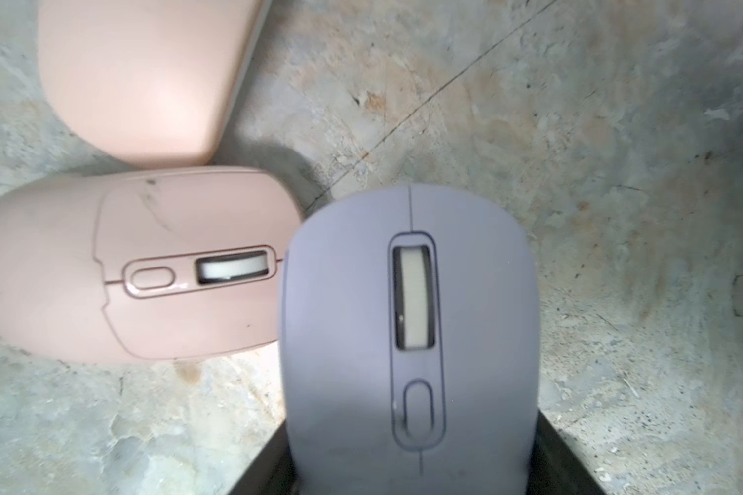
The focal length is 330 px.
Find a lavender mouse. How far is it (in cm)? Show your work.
Position in the image: (410, 350)
Edges: (281, 358), (538, 358)
Apparent size = 538 − 281 = 257 px
Real size ≈ 5.7 cm
Depth = focal length × real size ÷ apparent size = 330 × 5.7 ÷ 257 = 7.3 cm
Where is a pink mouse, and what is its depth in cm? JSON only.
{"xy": [135, 268], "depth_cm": 9.3}
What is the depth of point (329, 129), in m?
0.13
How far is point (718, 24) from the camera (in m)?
0.13
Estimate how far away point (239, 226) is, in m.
0.10
